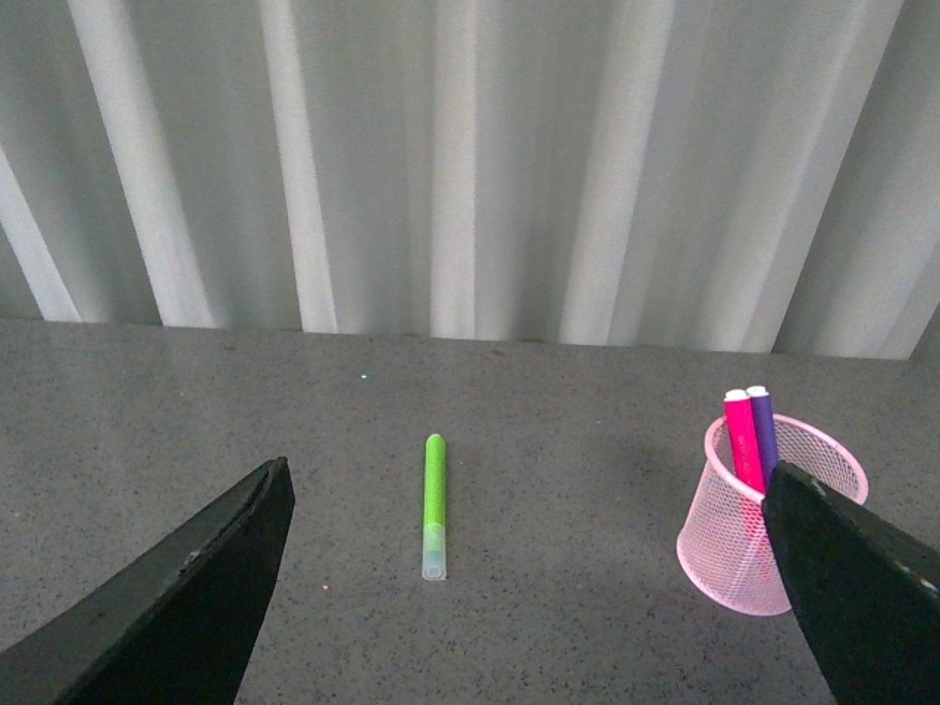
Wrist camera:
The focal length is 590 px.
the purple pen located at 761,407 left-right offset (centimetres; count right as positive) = 16.3
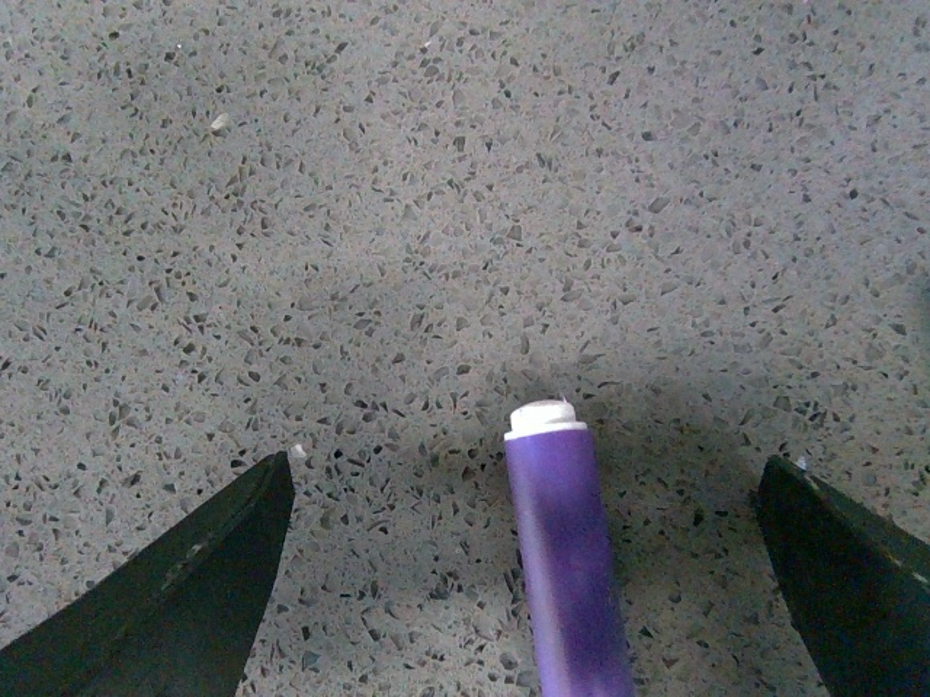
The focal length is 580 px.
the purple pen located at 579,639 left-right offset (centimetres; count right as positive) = 1.0
